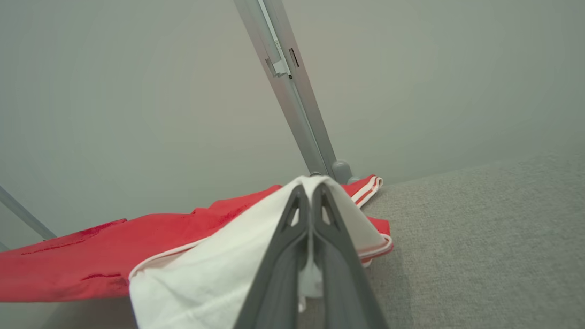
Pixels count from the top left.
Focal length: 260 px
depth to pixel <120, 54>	55 cm.
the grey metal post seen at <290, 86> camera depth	53 cm.
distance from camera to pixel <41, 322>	32 cm.
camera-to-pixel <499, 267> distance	17 cm.
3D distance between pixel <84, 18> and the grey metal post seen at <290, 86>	43 cm.
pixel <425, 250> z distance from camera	21 cm.
